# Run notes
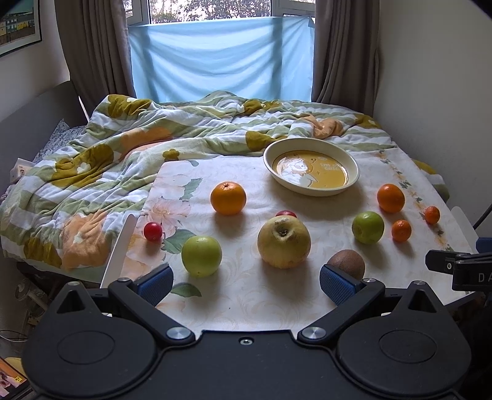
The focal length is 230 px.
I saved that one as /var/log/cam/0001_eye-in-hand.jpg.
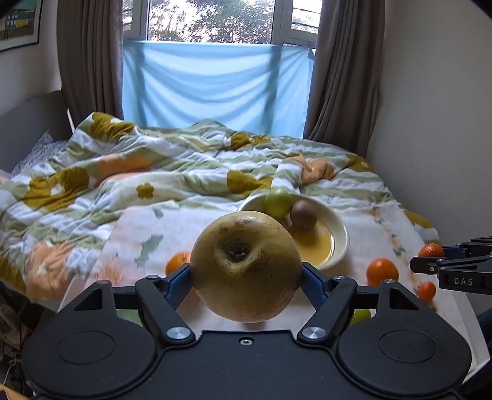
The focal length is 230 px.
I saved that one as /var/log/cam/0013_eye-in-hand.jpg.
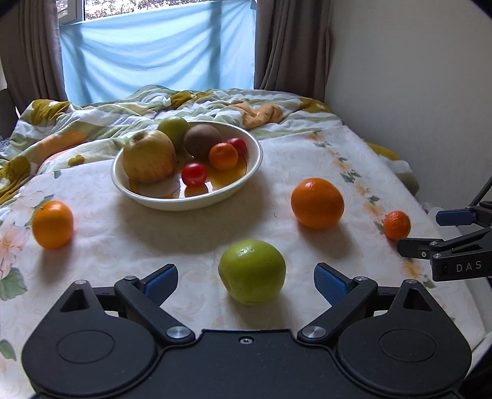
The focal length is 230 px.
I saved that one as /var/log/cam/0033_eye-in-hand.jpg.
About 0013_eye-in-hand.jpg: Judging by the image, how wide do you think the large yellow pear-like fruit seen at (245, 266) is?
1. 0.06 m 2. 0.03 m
1. 0.06 m
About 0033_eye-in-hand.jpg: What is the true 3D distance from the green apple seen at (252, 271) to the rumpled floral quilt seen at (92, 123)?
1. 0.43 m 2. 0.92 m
2. 0.92 m
